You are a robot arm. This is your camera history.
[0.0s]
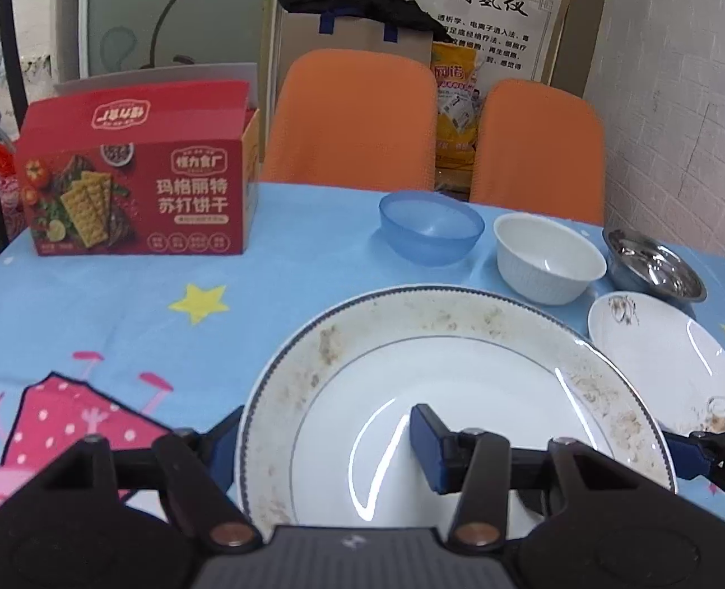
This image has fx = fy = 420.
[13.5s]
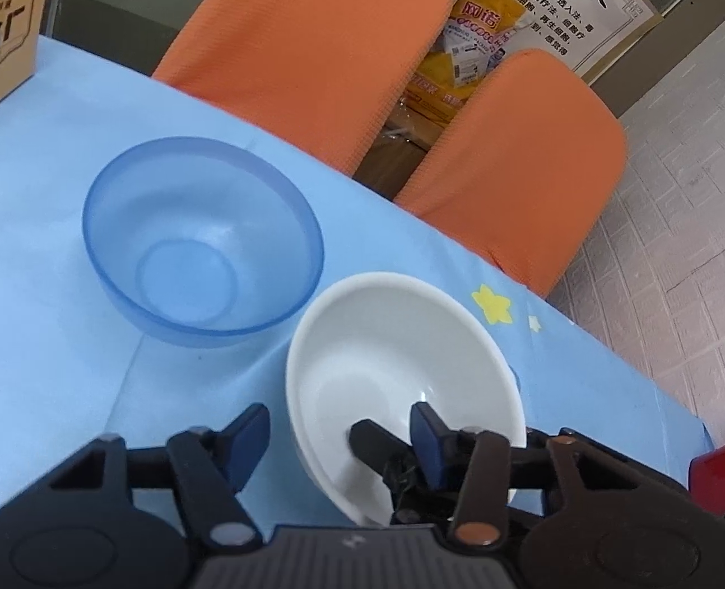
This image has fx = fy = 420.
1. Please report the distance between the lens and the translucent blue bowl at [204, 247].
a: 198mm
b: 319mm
a
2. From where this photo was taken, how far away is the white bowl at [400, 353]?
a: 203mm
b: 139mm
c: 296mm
a
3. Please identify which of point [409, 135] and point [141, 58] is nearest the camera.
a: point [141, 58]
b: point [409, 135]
b
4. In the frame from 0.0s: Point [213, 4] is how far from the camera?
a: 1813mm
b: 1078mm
b
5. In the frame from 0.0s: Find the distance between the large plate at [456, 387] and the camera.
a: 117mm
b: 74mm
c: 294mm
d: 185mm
d
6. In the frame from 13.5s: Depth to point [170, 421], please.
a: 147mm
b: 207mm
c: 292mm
a
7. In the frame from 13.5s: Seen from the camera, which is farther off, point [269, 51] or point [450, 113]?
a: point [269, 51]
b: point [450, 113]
b
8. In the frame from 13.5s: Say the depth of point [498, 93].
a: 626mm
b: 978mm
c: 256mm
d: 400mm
a
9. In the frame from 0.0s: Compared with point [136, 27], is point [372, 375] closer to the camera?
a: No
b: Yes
b
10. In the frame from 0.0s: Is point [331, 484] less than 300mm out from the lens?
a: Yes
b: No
a
